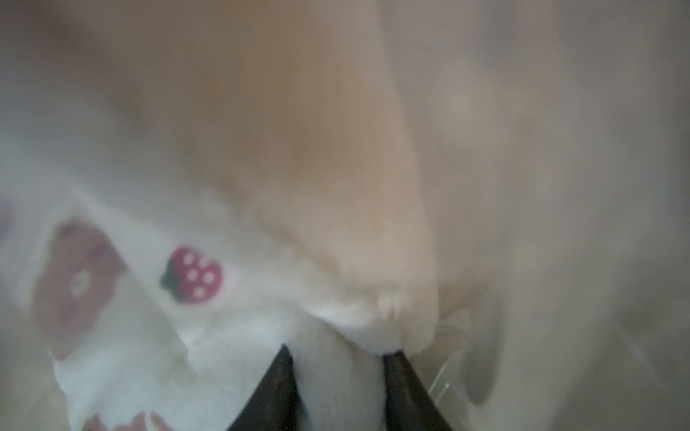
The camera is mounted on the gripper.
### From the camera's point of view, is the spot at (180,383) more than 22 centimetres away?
No

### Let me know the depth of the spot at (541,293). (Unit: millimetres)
82 millimetres

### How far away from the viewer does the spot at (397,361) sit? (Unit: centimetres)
7.8 centimetres

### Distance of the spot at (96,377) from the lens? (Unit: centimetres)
9.9 centimetres

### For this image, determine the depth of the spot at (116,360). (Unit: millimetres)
100 millimetres

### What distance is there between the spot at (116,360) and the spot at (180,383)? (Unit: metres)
0.033 metres

